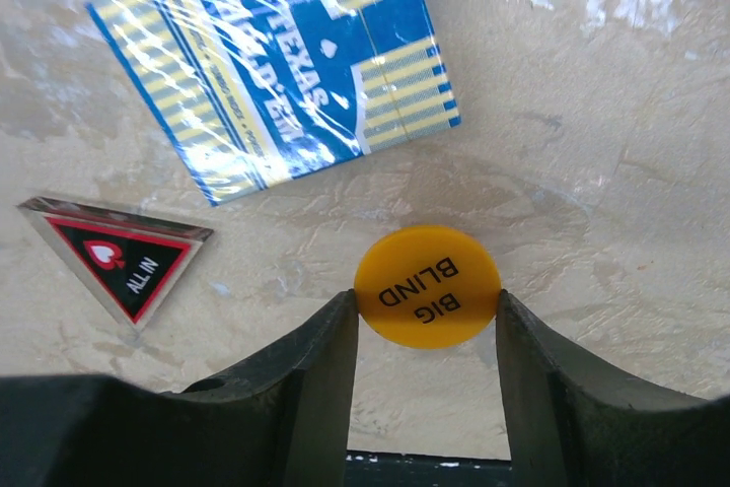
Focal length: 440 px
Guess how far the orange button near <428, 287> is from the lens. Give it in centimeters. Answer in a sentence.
Looking through the camera, the orange button near <428, 287> is about 14.1 centimeters away.
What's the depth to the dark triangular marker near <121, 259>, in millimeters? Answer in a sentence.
The dark triangular marker near <121, 259> is at a depth of 178 millimeters.
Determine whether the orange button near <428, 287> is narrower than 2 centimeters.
no
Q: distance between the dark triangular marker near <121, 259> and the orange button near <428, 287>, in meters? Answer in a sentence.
As the crow flies, the dark triangular marker near <121, 259> to the orange button near <428, 287> is 0.132 meters.
